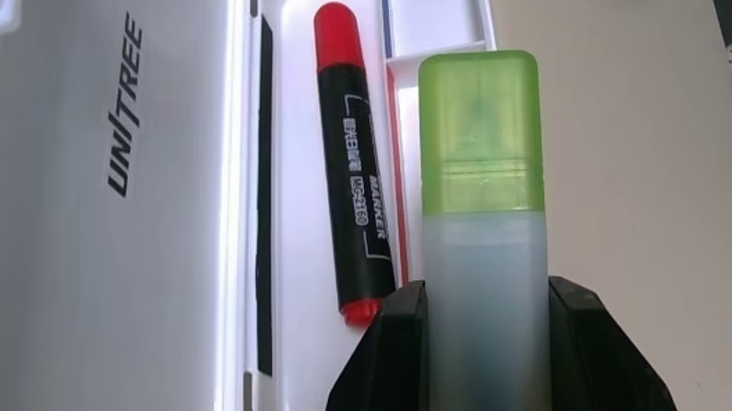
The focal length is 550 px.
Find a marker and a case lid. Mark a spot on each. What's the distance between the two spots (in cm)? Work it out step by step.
Marker: at (363, 254), depth ≈ 16.8 cm
Case lid: at (125, 81), depth ≈ 14.2 cm
Difference in the image plane ≈ 7.4 cm
Depth difference = 16.8 - 14.2 = 2.6 cm
Distance = √(difference in the image plane² + depth difference²) = √(7.4² + 2.6²) = 7.8 cm
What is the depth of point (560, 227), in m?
0.179
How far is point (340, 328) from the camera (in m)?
0.175
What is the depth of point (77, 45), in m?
0.125
